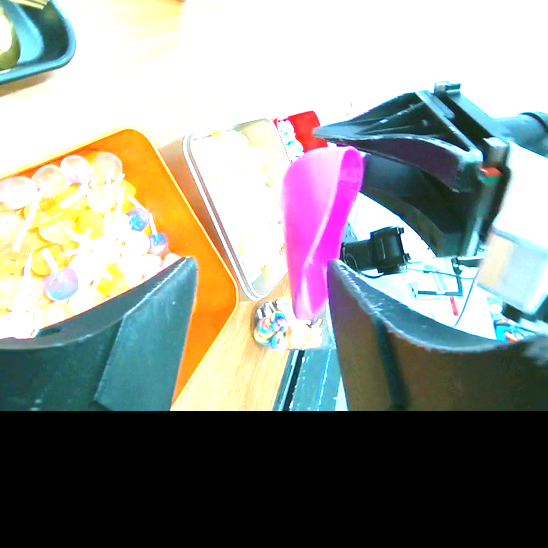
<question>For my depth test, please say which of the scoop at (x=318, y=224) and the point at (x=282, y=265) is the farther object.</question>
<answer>the point at (x=282, y=265)</answer>
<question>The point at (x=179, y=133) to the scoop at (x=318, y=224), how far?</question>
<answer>27.3 cm</answer>
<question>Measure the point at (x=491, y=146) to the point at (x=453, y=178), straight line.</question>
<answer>2.3 cm</answer>
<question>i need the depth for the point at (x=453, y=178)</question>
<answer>17.1 cm</answer>
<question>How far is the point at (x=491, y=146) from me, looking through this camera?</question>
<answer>16.4 cm</answer>
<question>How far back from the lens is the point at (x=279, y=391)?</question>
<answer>42.5 cm</answer>
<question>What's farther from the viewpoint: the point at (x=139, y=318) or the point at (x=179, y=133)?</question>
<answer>the point at (x=179, y=133)</answer>
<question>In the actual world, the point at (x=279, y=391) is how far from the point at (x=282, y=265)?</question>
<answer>16.0 cm</answer>
